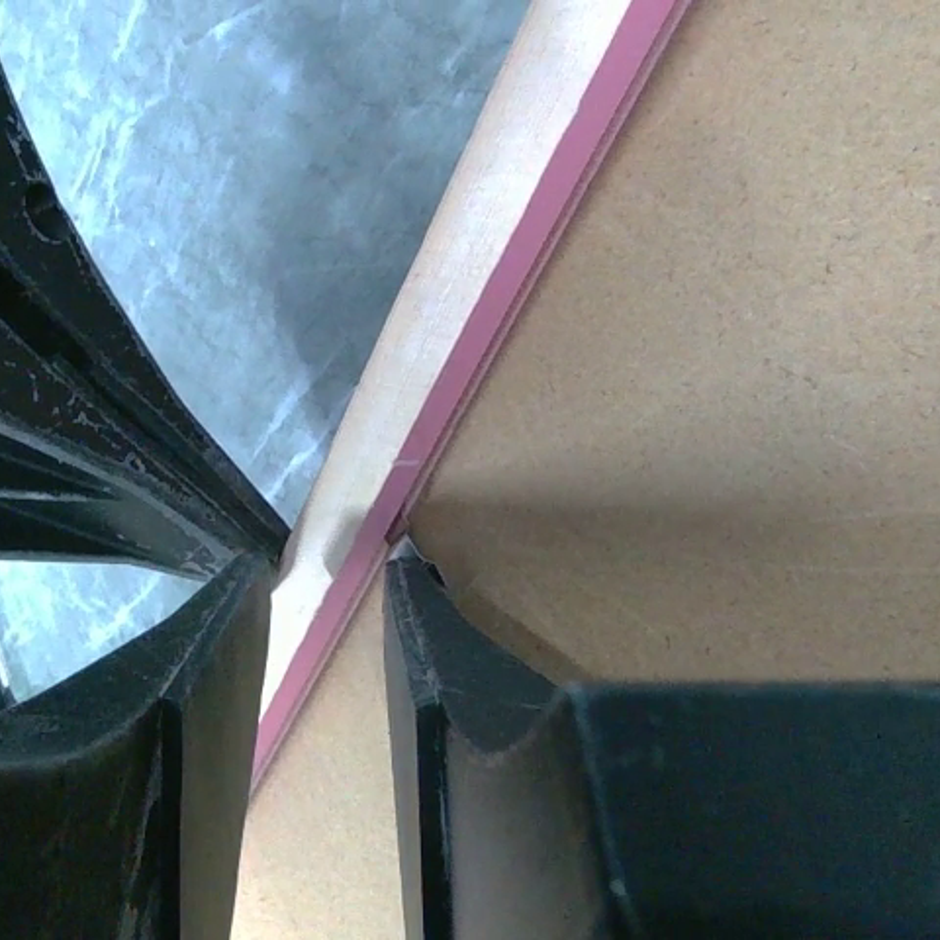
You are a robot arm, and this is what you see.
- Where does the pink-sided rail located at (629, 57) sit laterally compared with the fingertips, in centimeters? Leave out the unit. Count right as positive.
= 3.9
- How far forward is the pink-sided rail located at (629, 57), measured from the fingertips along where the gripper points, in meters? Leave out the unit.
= 0.025
